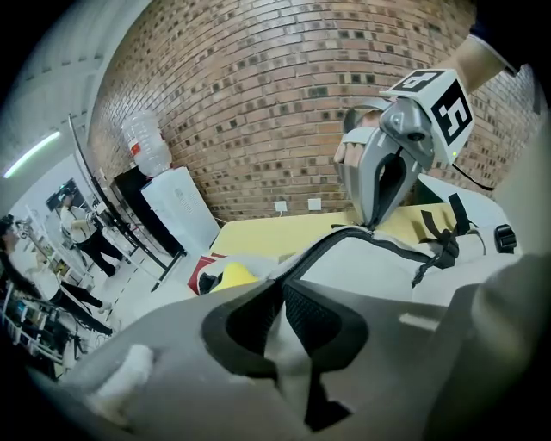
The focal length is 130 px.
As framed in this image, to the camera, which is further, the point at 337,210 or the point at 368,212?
the point at 337,210

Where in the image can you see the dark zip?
(331, 243)

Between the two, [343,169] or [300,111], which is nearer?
[343,169]

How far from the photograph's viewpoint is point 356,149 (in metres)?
0.128

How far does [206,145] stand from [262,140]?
411mm

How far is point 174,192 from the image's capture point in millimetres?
716

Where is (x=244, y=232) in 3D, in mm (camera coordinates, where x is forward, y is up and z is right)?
(278, -35, -71)

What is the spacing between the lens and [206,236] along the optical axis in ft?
3.198

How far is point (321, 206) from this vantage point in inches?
35.24

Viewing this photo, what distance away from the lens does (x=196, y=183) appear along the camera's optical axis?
39.63 inches

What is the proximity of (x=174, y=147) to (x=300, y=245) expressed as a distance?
121.0 centimetres

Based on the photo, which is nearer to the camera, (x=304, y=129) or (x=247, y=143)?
(x=304, y=129)

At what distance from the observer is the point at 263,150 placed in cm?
72.7

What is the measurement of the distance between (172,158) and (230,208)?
0.678m

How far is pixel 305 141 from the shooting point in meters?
0.643

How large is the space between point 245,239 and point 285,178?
2.110ft

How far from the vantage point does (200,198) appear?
2.987ft

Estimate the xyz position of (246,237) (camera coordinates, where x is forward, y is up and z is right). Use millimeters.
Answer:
(267, -43, -63)
